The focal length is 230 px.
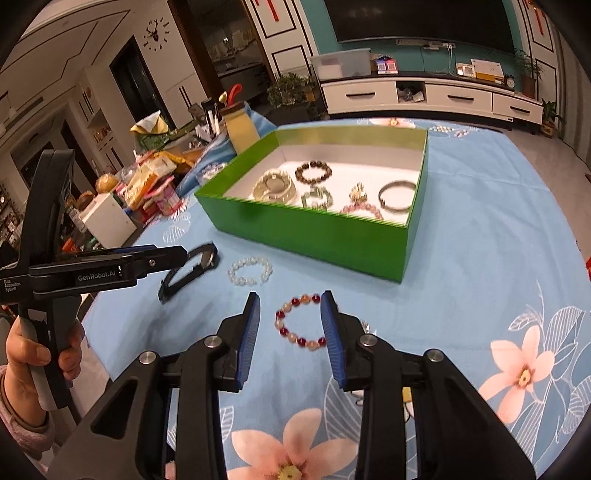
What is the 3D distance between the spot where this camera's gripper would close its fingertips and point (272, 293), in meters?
0.106

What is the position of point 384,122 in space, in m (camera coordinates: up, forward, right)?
(0.281, 0.461, 0.221)

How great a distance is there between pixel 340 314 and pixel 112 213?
1.806 ft

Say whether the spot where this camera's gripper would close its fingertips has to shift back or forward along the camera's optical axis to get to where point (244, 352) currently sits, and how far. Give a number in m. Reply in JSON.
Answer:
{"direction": "back", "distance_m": 0.049}

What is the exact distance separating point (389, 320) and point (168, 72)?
3.293m

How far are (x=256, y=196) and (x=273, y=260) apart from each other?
0.411ft

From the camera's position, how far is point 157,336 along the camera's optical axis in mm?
229

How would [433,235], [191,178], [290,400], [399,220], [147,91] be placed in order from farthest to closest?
[147,91], [191,178], [399,220], [433,235], [290,400]

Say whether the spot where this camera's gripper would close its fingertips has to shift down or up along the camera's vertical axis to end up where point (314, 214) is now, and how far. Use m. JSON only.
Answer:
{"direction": "up", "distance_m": 0.058}

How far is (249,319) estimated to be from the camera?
0.322 ft

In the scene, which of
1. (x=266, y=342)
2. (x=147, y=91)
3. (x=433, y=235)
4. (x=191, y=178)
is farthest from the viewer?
(x=147, y=91)

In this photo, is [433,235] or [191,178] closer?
[433,235]

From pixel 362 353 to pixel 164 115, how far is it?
11.871 ft

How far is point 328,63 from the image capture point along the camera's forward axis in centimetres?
136.9

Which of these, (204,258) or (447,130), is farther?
(447,130)

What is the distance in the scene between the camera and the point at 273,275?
0.815 ft

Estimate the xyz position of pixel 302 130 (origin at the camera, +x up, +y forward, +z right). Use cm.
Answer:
(18.9, 36.1, 1.8)

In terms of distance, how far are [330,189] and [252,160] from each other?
14.5 cm

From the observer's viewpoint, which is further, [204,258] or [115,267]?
[204,258]

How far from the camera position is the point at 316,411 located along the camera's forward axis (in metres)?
0.139

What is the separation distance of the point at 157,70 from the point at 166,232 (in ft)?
10.248

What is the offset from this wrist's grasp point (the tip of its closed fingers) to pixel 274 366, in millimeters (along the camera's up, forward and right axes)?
(-74, 47, -16)

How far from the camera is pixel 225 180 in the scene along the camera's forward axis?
0.333 metres

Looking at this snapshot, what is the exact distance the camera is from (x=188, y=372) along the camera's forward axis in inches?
2.37

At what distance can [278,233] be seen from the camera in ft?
0.812

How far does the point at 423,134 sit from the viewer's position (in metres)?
0.249

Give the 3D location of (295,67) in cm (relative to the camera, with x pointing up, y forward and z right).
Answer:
(162.3, 167.8, 3.4)
